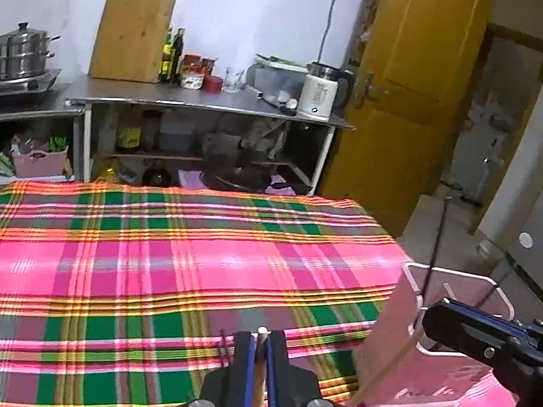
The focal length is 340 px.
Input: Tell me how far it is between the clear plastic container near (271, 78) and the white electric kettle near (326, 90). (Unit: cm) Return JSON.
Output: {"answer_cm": 28.8}
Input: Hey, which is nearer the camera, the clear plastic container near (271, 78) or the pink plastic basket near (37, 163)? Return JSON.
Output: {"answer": "pink plastic basket"}
